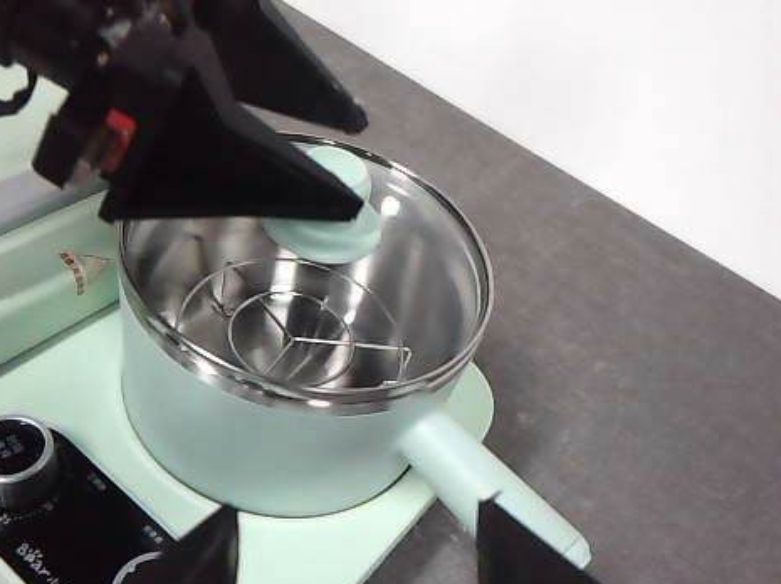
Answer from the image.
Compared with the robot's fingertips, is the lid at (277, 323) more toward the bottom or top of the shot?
The lid at (277, 323) is nearer the top of the shot than the robot's fingertips.

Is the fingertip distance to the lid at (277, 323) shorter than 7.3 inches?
no

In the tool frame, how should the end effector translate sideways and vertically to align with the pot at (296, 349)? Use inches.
Go 1.1 inches left and 2.3 inches down.

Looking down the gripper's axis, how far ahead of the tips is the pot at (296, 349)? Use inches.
That'd be 9.0 inches.

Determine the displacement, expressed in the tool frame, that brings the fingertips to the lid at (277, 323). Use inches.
You'd move 1.5 inches left, 1.9 inches down and 9.4 inches forward.

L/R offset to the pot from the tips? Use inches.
Probably 1.1 inches left.

